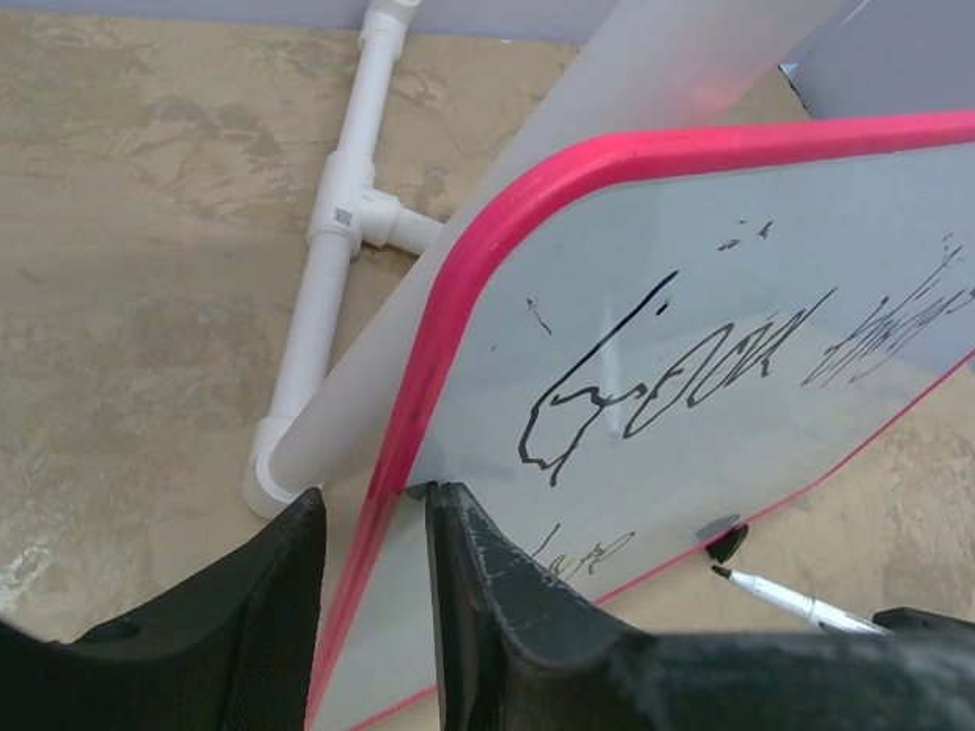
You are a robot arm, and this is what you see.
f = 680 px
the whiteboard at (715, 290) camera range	147 mm.
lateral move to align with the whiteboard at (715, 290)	Right 72 mm.
